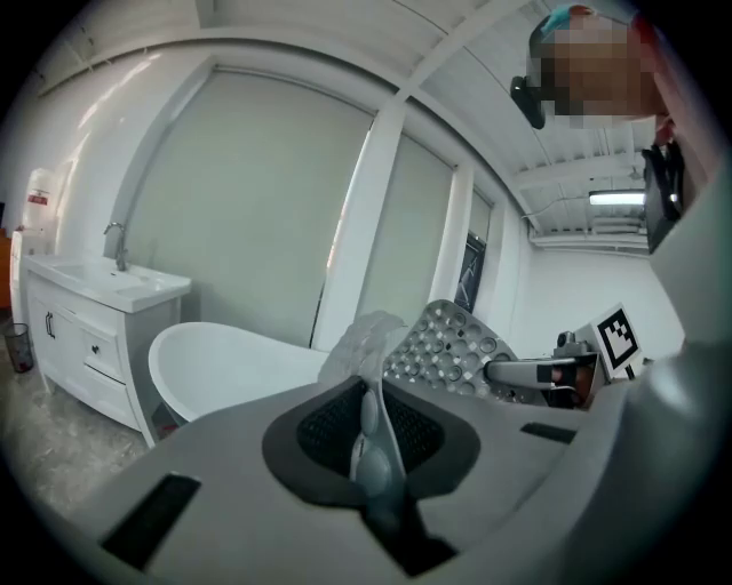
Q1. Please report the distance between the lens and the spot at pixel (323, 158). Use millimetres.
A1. It's about 1059 mm away.

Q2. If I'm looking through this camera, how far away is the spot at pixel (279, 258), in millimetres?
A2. Roughly 1060 mm.

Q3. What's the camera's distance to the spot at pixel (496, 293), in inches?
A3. It's about 73.6 in away.

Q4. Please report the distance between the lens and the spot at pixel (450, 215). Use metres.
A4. The camera is 1.578 m from the spot at pixel (450, 215).

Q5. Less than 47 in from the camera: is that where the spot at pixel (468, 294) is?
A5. no

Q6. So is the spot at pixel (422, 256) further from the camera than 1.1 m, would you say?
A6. yes

